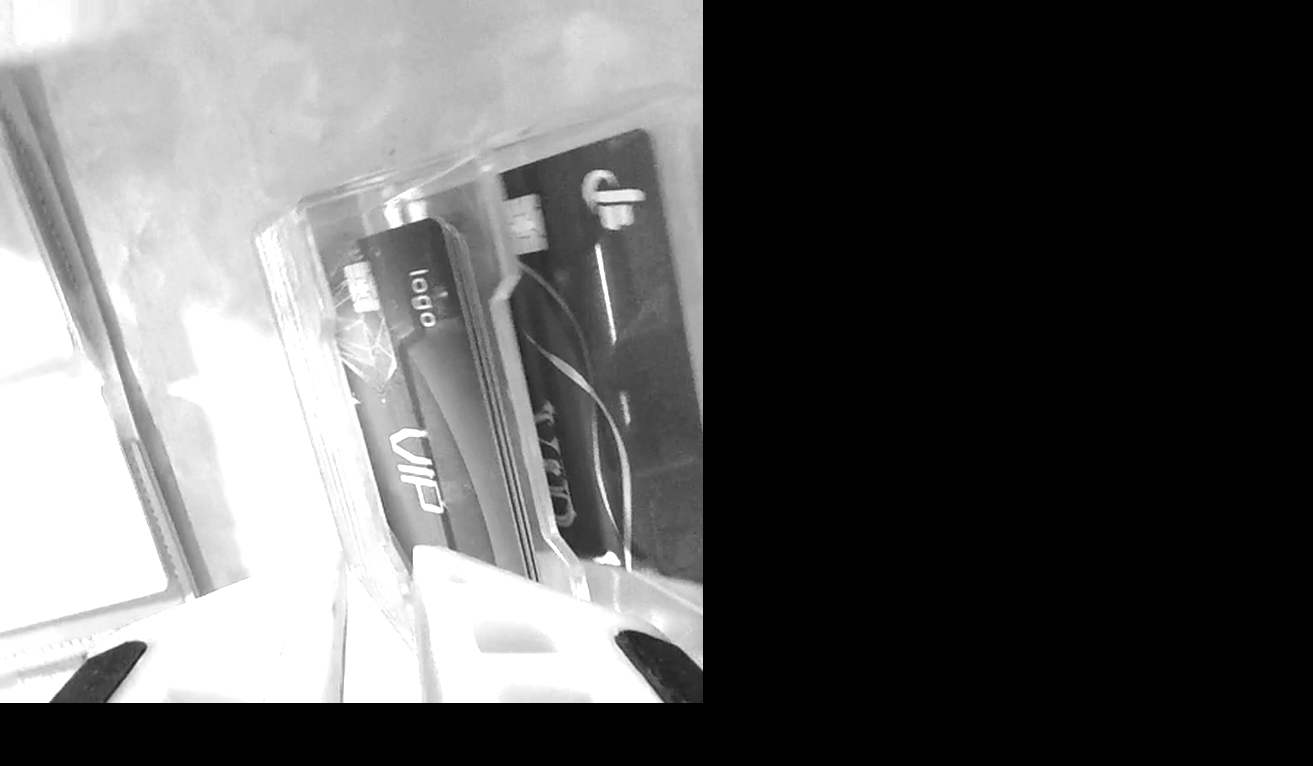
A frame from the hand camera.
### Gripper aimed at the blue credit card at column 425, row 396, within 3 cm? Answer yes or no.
Yes

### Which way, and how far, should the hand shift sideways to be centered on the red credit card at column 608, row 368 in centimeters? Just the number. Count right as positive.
4.3

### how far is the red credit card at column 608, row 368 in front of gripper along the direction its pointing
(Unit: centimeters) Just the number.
2.6

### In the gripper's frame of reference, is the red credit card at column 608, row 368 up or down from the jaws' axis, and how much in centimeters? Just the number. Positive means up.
2.5

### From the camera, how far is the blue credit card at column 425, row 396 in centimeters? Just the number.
12.1

